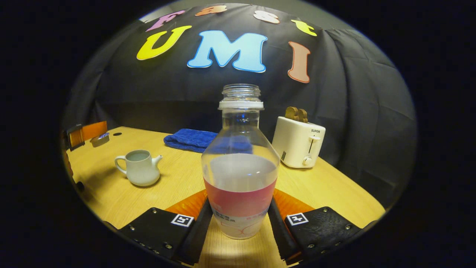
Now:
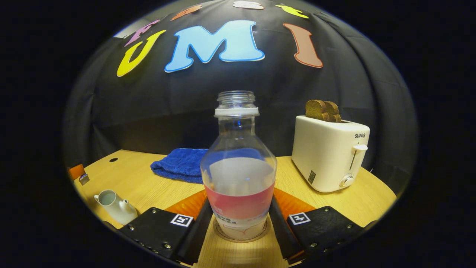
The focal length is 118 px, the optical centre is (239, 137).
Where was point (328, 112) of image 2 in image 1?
[299, 116]
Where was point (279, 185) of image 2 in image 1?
hidden
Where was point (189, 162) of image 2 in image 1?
[198, 137]
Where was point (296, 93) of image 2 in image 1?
[281, 100]
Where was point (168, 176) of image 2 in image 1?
[180, 147]
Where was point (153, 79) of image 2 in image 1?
[173, 69]
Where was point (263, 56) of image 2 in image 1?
[264, 70]
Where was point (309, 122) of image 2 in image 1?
[285, 120]
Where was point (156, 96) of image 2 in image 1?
[174, 84]
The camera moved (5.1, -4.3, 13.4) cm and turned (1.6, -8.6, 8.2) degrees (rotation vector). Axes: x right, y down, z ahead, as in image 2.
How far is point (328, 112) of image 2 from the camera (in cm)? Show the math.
Same point in image 1: (299, 116)
Lens distortion: too large to triangulate
Estimated depth ≈ 20.3 cm
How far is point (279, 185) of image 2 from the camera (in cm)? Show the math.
Same point in image 1: hidden, so can't triangulate
Estimated depth ≈ 23.6 cm
